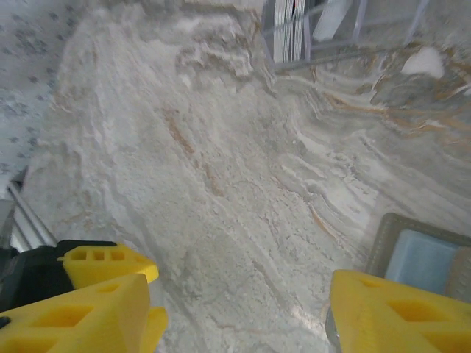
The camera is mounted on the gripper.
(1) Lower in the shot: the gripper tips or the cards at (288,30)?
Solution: the gripper tips
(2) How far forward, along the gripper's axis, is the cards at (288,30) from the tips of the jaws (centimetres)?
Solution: 12.7
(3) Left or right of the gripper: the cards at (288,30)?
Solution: right
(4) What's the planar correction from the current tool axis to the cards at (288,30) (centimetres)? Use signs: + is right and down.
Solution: (3.1, -7.8)
